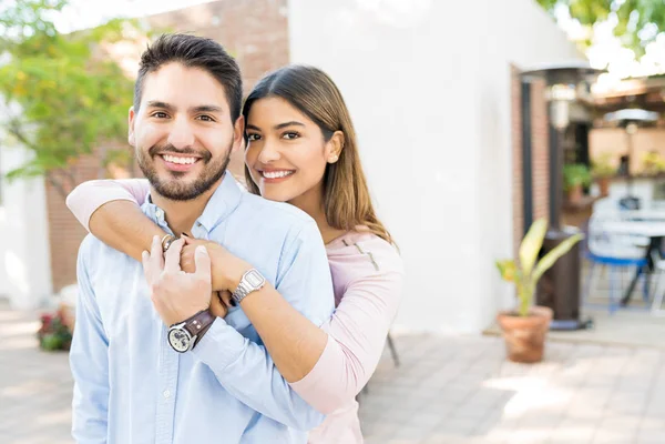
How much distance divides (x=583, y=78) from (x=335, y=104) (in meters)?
5.06

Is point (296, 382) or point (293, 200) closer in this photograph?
point (296, 382)

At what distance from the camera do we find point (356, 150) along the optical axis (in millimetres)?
1894

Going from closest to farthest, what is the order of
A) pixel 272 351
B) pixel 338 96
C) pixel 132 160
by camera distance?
pixel 272 351 → pixel 338 96 → pixel 132 160

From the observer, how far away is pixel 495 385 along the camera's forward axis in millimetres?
4926

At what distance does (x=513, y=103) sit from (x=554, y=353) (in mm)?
3170

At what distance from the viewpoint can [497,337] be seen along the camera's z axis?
6.27 m

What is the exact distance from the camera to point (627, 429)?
4.06 meters

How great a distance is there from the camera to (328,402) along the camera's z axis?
50.6 inches

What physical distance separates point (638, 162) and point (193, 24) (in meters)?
12.5

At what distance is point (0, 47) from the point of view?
5.62 metres

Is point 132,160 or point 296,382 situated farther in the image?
point 132,160

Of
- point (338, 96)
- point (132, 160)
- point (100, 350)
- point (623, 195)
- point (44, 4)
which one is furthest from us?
point (623, 195)

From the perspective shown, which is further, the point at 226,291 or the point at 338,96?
the point at 338,96

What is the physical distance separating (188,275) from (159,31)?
5.47 meters

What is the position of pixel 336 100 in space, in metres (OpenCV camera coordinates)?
(0.01, -0.34, 1.81)

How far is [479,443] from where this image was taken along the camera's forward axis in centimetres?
391

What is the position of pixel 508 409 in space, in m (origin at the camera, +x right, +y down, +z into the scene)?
(1.20, 1.28, 4.44)

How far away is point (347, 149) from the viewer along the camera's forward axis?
1866mm

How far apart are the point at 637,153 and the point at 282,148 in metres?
16.5

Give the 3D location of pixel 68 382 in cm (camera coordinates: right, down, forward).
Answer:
(-222, 134, 544)

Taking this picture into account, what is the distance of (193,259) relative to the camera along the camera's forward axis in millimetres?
1288

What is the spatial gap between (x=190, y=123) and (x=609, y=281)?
29.6 ft
